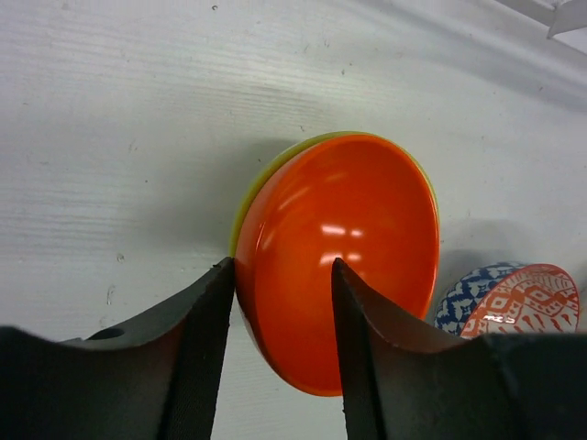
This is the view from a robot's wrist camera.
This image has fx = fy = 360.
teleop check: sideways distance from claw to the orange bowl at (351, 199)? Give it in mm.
right: 35
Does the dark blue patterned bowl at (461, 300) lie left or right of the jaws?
right
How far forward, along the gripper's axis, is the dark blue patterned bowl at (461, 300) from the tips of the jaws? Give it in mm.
37
